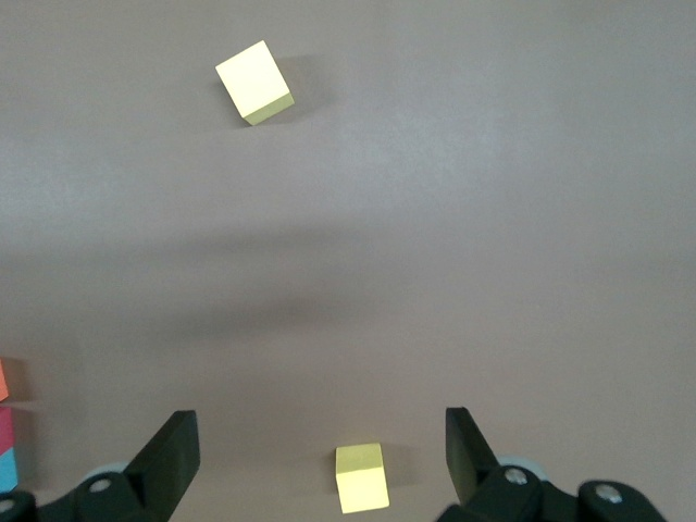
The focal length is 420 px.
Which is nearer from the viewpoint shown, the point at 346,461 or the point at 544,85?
the point at 544,85

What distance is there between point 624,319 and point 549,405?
15.6cm

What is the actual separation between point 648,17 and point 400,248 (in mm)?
407

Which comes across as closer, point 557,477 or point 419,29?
point 419,29

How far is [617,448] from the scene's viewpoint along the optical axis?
1.974ft

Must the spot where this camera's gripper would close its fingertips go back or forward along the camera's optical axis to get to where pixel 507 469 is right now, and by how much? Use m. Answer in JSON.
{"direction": "back", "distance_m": 0.055}

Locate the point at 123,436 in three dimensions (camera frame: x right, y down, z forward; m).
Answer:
(-0.322, 0.247, 0.592)

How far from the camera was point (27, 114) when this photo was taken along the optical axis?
518 mm

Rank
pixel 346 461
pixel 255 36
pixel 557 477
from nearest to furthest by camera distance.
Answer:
pixel 255 36 < pixel 346 461 < pixel 557 477

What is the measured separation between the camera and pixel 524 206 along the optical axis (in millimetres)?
542

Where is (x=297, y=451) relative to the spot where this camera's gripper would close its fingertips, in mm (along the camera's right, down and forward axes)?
(-65, 210, 434)

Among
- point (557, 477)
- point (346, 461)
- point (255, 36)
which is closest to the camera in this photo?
point (255, 36)

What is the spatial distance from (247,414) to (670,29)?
2.401 feet

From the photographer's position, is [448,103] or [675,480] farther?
[675,480]

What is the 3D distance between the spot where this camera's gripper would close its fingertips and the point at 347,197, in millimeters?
401

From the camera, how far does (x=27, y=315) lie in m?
0.561

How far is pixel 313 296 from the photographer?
0.560m

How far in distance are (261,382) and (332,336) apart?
11.8 centimetres

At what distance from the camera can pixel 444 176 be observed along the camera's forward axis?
21.07 inches

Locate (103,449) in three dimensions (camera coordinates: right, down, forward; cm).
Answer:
(-35.2, 26.7, 59.5)

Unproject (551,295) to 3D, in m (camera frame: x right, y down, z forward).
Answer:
(0.270, 0.044, 0.562)

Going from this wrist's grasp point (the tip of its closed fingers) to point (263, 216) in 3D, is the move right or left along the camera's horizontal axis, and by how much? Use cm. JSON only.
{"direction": "left", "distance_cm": 10.1}

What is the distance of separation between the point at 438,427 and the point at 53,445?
548 millimetres

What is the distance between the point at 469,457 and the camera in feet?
0.386

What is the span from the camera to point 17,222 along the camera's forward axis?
21.25 inches

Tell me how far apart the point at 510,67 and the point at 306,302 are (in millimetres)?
392

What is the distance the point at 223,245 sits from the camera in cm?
54.7
